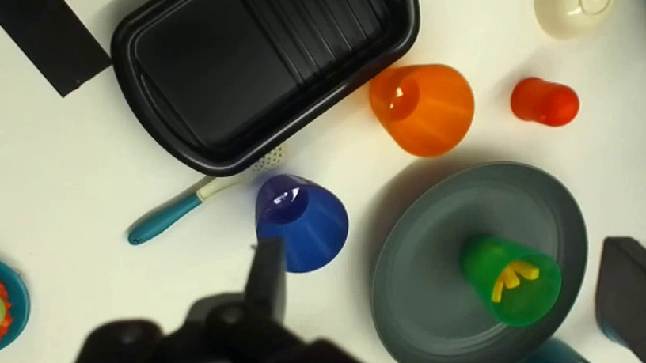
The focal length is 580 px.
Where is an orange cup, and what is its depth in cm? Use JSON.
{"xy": [545, 100], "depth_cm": 55.2}
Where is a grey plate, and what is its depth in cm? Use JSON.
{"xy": [503, 202], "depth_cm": 62.8}
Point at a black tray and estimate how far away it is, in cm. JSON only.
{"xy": [264, 37], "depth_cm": 50.5}
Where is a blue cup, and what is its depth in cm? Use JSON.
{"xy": [298, 211], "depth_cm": 48.5}
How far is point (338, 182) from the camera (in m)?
0.573
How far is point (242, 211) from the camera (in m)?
0.552
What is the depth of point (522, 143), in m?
0.621
